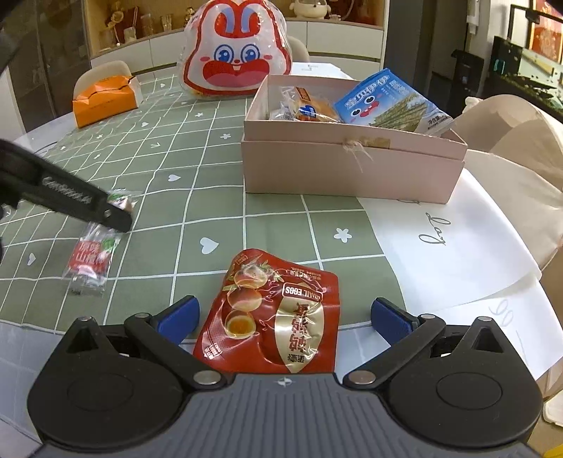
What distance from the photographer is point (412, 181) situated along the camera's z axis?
0.697 feet

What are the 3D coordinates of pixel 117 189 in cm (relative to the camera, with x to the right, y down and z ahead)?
(-18.1, -5.2, 24.0)

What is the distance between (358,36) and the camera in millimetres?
1057

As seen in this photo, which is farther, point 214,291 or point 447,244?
point 447,244

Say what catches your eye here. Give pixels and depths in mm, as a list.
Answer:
- pink box (351,169): 208 mm
- blue snack bag (391,101): 224 mm

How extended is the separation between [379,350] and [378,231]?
0.317 feet

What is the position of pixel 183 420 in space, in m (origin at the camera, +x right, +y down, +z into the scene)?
(-0.020, 0.036, 0.040)

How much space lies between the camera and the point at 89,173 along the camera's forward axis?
27.3 cm

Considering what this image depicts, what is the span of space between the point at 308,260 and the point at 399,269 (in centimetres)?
6.6

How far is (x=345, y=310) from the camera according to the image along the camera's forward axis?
0.15 metres

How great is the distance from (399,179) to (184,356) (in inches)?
8.44

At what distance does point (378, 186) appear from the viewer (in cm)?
21.8

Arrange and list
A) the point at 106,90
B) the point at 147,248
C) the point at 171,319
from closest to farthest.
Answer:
the point at 171,319 < the point at 147,248 < the point at 106,90

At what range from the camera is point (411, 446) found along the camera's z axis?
3.2 cm

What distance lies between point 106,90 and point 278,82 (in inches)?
16.07

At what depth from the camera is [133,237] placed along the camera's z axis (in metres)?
0.19

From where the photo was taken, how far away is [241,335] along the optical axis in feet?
0.40

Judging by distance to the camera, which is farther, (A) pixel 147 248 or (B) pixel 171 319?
(A) pixel 147 248
